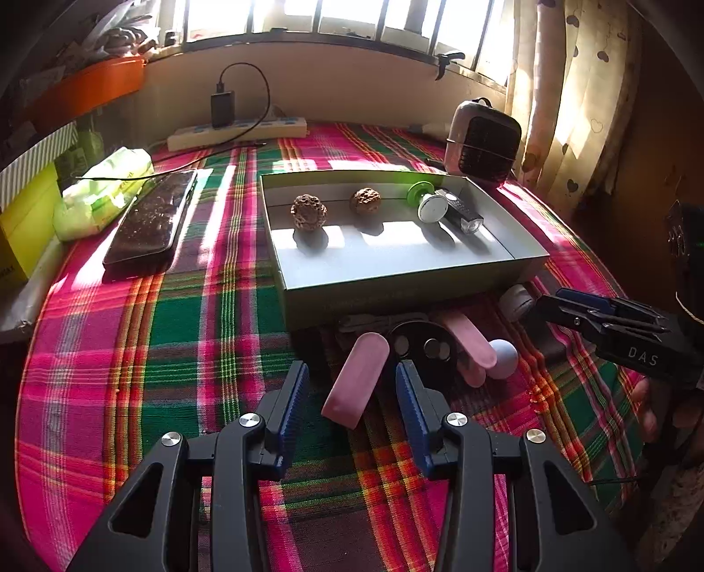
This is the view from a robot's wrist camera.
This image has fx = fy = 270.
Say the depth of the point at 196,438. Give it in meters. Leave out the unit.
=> 0.070
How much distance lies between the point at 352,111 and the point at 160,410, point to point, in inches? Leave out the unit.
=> 25.3
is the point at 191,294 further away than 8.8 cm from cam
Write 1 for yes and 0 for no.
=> 1
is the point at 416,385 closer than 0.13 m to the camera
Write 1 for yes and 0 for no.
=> 1
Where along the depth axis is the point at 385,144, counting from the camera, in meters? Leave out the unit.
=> 0.445
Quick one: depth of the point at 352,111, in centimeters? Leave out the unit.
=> 51.3
